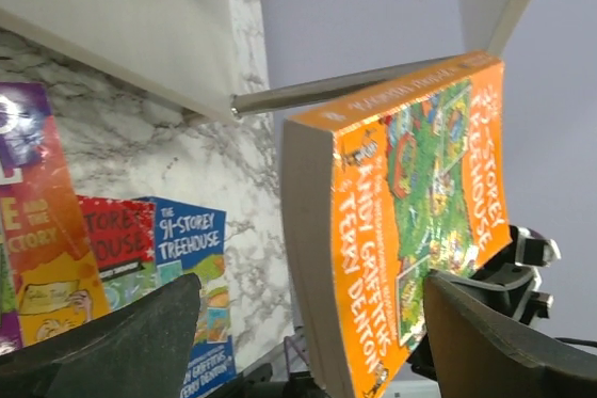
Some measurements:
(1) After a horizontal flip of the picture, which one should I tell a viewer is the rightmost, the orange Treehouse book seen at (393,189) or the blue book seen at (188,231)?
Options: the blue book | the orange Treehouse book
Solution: the blue book
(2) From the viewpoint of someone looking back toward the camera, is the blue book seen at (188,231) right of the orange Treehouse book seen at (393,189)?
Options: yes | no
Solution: yes
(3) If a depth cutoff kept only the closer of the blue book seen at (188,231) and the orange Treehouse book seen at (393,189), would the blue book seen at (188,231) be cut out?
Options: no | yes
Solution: yes
